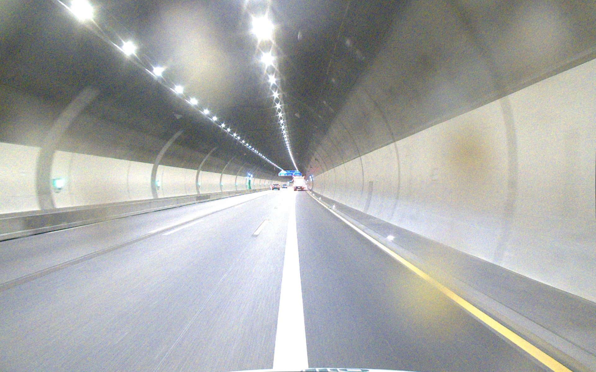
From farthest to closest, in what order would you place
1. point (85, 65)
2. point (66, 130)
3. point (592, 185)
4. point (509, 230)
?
point (66, 130), point (85, 65), point (509, 230), point (592, 185)

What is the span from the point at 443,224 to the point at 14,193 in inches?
767

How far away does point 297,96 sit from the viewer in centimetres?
3308

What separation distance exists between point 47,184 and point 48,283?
20.9 meters

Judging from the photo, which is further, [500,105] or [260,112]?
[260,112]

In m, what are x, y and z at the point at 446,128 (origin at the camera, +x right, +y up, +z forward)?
(3.68, 1.33, 12.79)

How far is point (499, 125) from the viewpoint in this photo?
9776 millimetres

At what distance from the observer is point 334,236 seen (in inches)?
584

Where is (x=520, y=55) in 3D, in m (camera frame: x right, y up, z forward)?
(3.59, 2.01, 8.27)

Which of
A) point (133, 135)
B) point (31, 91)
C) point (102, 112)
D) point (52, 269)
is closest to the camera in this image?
point (52, 269)

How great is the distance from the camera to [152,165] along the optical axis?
145 ft

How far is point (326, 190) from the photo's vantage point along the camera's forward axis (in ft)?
208

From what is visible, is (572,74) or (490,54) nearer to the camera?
(572,74)

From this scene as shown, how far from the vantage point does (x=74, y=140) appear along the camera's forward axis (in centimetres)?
2802

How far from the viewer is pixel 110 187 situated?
34.8 m

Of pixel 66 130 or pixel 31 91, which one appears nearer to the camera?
pixel 31 91

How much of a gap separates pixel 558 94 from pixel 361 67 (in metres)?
10.5

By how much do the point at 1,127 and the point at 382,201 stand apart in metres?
16.5

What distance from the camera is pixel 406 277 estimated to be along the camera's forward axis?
842cm

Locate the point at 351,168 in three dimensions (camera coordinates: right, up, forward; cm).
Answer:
(340, 94, 3469)

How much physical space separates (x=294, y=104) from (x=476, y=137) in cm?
2702

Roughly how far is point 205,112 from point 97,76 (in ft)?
62.9

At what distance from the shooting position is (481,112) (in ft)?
34.4
